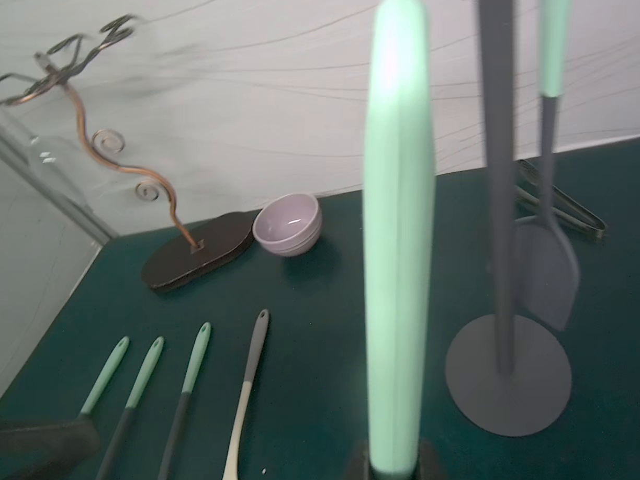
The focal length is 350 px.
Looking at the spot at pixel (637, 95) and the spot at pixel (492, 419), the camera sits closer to the spot at pixel (492, 419).
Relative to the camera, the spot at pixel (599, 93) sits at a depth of 50.5 cm.
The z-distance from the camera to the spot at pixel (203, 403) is 50.9 cm.
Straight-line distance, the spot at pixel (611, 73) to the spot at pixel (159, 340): 80.9 cm.
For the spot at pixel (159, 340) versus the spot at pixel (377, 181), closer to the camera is the spot at pixel (377, 181).
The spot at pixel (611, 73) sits 48.3 cm from the camera.
